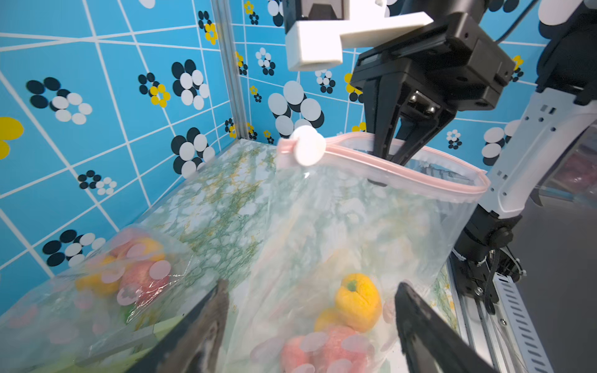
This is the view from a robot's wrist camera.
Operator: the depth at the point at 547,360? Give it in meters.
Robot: Around 0.337 m
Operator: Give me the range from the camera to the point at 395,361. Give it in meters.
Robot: Around 0.330 m
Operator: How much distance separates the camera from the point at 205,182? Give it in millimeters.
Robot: Around 637 mm
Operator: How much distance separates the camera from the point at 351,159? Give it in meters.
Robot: Around 0.132 m
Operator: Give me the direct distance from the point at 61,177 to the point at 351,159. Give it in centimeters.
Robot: Around 56.1 cm
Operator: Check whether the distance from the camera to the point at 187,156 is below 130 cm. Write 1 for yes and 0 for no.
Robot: 1
